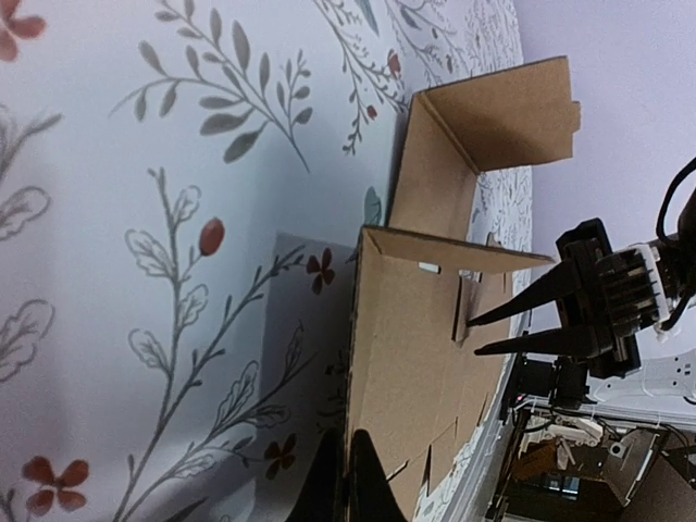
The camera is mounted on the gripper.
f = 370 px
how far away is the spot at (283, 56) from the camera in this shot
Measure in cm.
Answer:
Seen from the camera, the spot at (283, 56) lies at a depth of 8.3 cm.
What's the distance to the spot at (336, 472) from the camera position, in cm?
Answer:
The range from the camera to the spot at (336, 472) is 7.2 cm.
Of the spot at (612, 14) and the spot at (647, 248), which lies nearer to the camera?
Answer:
Between the spot at (612, 14) and the spot at (647, 248), the one that comes first in depth is the spot at (647, 248).
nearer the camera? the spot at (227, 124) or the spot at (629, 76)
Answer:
Out of the spot at (227, 124) and the spot at (629, 76), closest to the camera is the spot at (227, 124).
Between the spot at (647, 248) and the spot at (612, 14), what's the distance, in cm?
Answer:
The distance of the spot at (647, 248) from the spot at (612, 14) is about 63.9 cm.
